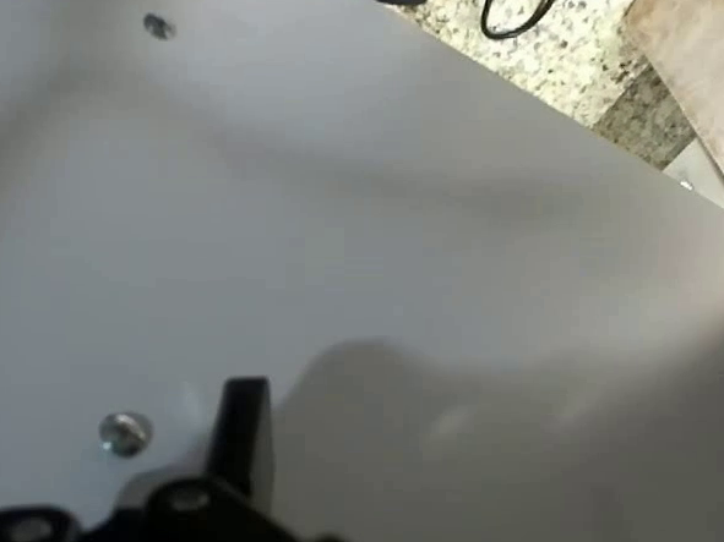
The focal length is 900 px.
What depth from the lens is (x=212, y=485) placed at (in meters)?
0.12

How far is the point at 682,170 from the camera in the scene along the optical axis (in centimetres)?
97.7

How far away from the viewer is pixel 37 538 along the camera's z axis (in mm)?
102

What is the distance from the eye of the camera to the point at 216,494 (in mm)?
114

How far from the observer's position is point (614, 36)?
1.06 meters

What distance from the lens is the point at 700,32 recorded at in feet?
3.07

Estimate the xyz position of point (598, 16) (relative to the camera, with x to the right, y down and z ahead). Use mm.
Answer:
(267, -287, 1041)

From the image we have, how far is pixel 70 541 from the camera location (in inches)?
4.07

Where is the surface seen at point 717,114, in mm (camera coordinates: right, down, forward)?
(346, -152, 892)

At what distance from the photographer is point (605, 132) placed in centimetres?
112.8

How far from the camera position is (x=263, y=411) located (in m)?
0.14
